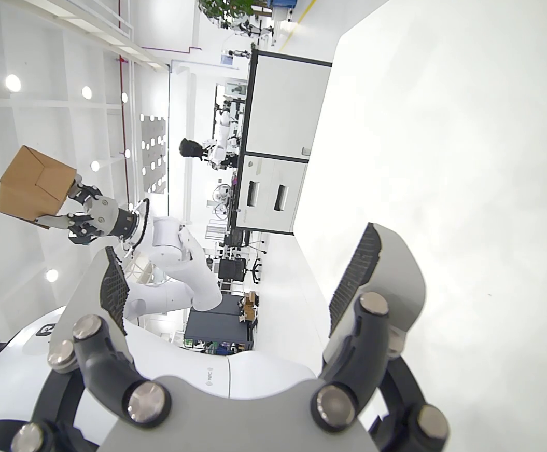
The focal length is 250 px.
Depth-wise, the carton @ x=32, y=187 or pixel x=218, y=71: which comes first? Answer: Going with the carton @ x=32, y=187.
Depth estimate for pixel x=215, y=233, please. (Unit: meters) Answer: Around 6.77 meters.
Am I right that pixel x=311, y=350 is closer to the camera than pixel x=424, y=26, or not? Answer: No
